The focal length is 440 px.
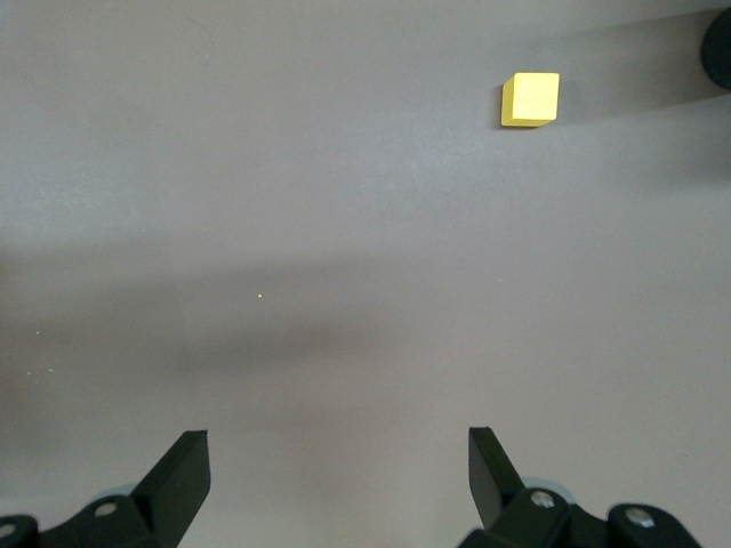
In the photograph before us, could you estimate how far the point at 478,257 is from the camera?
1.852 ft

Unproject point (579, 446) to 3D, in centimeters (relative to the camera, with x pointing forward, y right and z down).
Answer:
(60.4, 29.1, 23.6)

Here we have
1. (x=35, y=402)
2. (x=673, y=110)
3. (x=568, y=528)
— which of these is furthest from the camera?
(x=35, y=402)

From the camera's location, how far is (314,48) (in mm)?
528

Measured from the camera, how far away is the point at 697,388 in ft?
1.916

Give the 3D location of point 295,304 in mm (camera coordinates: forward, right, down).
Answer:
(583, -96, 37)

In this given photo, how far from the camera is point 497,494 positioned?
0.117 meters

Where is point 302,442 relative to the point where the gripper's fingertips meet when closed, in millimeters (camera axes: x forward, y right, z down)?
(453, -82, 173)

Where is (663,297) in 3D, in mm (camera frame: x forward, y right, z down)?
(565, 380, 28)

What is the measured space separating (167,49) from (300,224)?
0.265 m

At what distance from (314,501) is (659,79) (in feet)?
2.331

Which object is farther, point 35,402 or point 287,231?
point 35,402

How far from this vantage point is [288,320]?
1.925 ft

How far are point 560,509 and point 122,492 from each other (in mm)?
718

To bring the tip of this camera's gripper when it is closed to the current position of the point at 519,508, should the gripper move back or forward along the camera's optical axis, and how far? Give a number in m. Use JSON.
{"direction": "back", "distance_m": 0.061}

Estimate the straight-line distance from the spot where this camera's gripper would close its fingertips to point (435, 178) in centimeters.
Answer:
43.6

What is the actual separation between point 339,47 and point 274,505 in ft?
2.047

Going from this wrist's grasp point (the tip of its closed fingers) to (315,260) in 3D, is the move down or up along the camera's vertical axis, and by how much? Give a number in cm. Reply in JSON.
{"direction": "up", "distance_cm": 7.9}

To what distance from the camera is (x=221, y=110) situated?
544 mm

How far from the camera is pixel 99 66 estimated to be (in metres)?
0.539

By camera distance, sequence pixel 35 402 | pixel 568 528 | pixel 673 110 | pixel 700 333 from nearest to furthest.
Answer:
pixel 568 528, pixel 673 110, pixel 700 333, pixel 35 402

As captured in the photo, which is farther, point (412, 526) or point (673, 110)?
point (412, 526)

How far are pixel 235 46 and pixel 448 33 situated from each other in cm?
25.6

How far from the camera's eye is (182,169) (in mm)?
558

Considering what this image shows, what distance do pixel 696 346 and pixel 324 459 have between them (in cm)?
52.0

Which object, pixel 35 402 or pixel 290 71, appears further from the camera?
pixel 35 402

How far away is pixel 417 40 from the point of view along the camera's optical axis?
0.523 m
